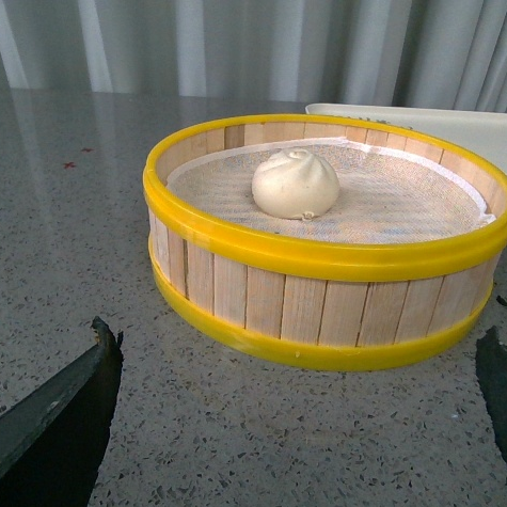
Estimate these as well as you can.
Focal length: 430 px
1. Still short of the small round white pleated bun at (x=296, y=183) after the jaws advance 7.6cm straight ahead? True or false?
True
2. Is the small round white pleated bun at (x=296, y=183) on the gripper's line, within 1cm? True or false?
False
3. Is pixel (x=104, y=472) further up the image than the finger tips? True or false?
False
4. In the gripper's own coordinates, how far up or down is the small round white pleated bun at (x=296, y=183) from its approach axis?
2.2cm down
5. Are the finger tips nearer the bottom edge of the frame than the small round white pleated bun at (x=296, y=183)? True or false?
True
